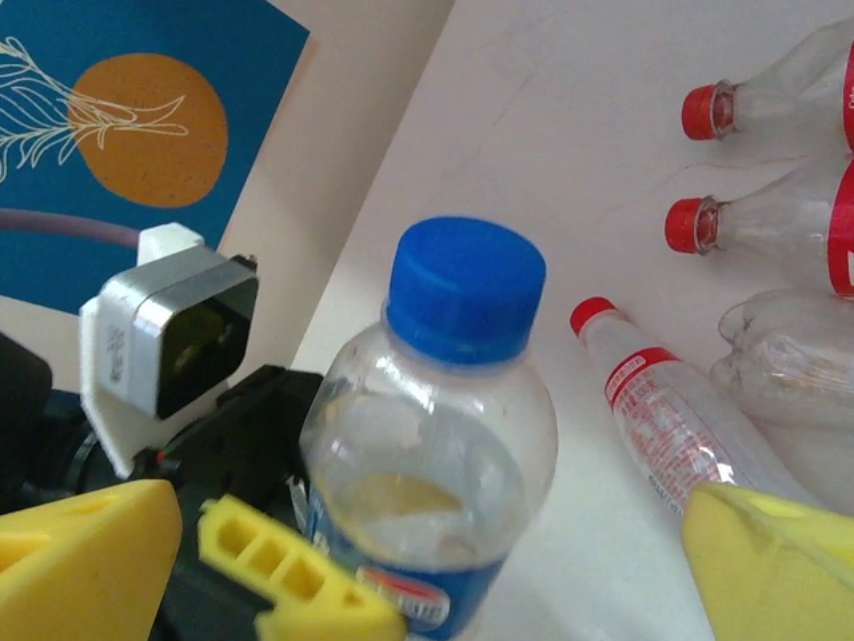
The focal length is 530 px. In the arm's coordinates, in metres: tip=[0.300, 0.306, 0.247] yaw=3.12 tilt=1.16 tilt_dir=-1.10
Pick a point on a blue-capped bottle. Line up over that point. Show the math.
Blue-capped bottle: at (429, 444)
Going straight down, the gripper lands at: (809, 558)
Gap right in the picture ~ -0.016 m
Gap up in the picture ~ 0.017 m
Picture right, in the arm's axes = (cos(yaw), sin(yaw)) = (cos(3.12), sin(3.12)) = (-1.000, 0.022)
Picture up, in the arm's axes = (-sin(yaw), cos(yaw)) = (-0.022, -1.000)
Move = gap right * picture right + gap up * picture up = -0.016 * (-1.000, 0.022) + 0.017 * (-0.022, -1.000) = (0.016, -0.017) m
New position = tip + move = (0.300, 0.306) + (0.016, -0.017) = (0.316, 0.289) m
Length of the move = sqrt(0.016**2 + (-0.017)**2) = 0.023 m
Lined up before moving (within 0.02 m)? 0.023 >= 0.02, so no
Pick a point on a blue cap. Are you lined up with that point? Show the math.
Blue cap: at (467, 277)
Going straight down, the gripper lands at: (809, 558)
Gap right in the picture ~ 0.011 m (measured in the arm's xy plane; from this camera angle, the point appears left of the landing spot)
Gap up in the picture ~ 0.043 m
Picture right, in the arm's axes = (cos(yaw), sin(yaw)) = (cos(3.12), sin(3.12)) = (-1.000, 0.022)
Picture up, in the arm's axes = (-sin(yaw), cos(yaw)) = (-0.022, -1.000)
Move = gap right * picture right + gap up * picture up = 0.011 * (-1.000, 0.022) + 0.043 * (-0.022, -1.000) = (-0.012, -0.043) m
New position = tip + move = (0.300, 0.306) + (-0.012, -0.043) = (0.288, 0.263) m
Length of the move = sqrt((-0.012)**2 + (-0.043)**2) = 0.045 m
Lined up (within 0.02 m)? 0.045 >= 0.02, so no
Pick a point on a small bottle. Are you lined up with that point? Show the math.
Small bottle: at (795, 223)
Going straight down, the gripper lands at: (809, 558)
Gap right in the picture ~ 0.046 m (measured in the arm's xy plane; from this camera angle, the point appears left of the landing spot)
Gap up in the picture ~ 0.133 m
Picture right, in the arm's axes = (cos(yaw), sin(yaw)) = (cos(3.12), sin(3.12)) = (-1.000, 0.022)
Picture up, in the arm's axes = (-sin(yaw), cos(yaw)) = (-0.022, -1.000)
Move = gap right * picture right + gap up * picture up = 0.046 * (-1.000, 0.022) + 0.133 * (-0.022, -1.000) = (-0.049, -0.132) m
New position = tip + move = (0.300, 0.306) + (-0.049, -0.132) = (0.251, 0.174) m
Length of the move = sqrt((-0.049)**2 + (-0.132)**2) = 0.141 m
Lined up (within 0.02 m)? 0.141 >= 0.02, so no
